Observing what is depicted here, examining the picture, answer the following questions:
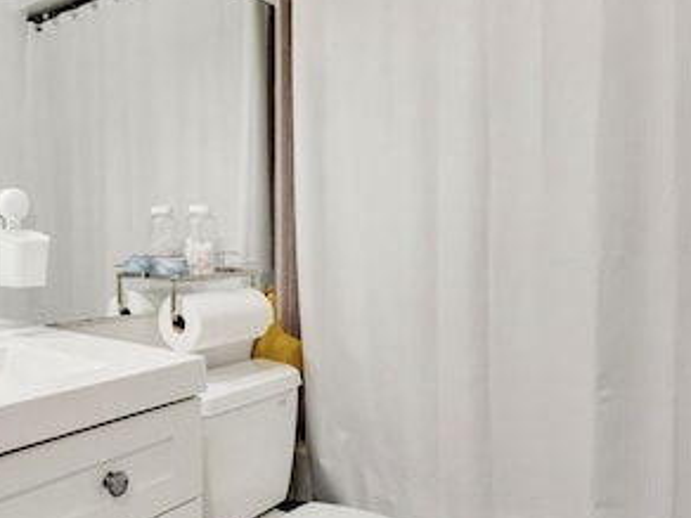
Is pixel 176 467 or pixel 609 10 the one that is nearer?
pixel 176 467

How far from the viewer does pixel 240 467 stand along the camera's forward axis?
1352mm

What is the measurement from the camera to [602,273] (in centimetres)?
136

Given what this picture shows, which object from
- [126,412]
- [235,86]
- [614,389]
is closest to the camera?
[126,412]

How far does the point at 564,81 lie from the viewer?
1372 millimetres

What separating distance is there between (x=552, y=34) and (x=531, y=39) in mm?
45

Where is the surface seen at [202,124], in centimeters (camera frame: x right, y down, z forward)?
(-41, -38, 160)

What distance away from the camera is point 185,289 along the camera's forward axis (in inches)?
58.8

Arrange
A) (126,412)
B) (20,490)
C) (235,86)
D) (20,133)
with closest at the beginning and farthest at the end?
(20,490) → (126,412) → (20,133) → (235,86)

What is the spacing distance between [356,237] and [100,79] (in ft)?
2.53

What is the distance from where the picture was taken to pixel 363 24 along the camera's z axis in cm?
159

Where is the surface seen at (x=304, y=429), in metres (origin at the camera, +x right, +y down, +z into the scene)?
(-0.14, 0.49, 1.77)

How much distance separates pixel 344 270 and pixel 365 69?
0.54 metres

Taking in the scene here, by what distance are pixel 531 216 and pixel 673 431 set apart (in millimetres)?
502

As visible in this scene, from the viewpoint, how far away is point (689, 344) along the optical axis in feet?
4.31

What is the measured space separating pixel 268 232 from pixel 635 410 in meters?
1.01

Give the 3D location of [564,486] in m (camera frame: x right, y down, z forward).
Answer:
(0.45, 0.49, 1.44)

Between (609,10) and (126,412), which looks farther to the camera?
(609,10)

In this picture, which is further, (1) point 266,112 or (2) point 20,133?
(1) point 266,112

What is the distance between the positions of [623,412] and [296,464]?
86 cm

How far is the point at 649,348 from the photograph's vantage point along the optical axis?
1.35 m

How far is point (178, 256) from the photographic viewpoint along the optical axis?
4.95ft

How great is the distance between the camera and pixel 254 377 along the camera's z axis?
4.72 feet
